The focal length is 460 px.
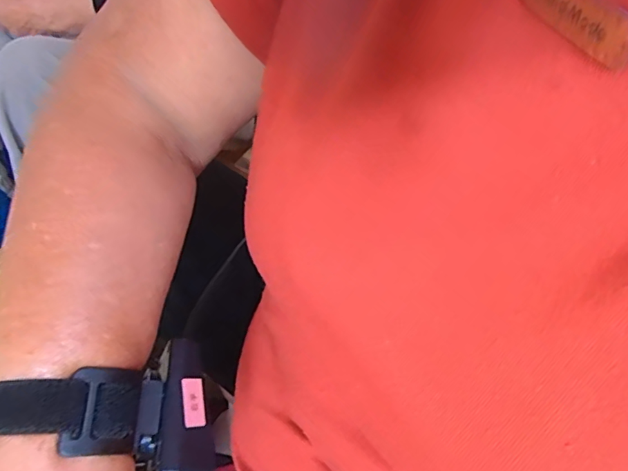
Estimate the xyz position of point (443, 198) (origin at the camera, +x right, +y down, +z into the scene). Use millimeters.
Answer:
(46, -13, 156)

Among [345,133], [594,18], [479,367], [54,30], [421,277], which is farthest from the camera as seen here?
[54,30]

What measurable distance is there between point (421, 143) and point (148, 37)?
0.144m

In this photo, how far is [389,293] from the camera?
17.2 centimetres

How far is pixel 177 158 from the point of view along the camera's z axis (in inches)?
10.07

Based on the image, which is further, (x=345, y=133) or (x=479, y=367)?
(x=345, y=133)

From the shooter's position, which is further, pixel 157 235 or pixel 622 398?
pixel 157 235

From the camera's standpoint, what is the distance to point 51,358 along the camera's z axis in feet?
0.664

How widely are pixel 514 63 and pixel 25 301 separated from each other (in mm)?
217

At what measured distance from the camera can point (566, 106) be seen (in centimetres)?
12.1

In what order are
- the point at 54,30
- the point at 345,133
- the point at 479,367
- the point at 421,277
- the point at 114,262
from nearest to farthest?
the point at 479,367
the point at 421,277
the point at 345,133
the point at 114,262
the point at 54,30

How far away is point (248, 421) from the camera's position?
317 millimetres

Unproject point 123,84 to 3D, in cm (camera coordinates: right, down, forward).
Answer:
(-9.2, -7.4, 22.6)

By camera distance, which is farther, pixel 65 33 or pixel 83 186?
pixel 65 33

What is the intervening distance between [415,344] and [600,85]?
99 millimetres

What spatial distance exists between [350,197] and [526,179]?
0.234 ft

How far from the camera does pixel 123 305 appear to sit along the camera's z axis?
224mm

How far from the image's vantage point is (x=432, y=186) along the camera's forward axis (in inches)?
6.28

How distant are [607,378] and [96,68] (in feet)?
0.802

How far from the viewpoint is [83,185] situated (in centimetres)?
22.1

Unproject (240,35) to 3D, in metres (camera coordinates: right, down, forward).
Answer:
(-0.033, -0.093, 0.210)

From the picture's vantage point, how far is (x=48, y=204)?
0.718 feet

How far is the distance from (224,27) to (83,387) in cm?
17.0
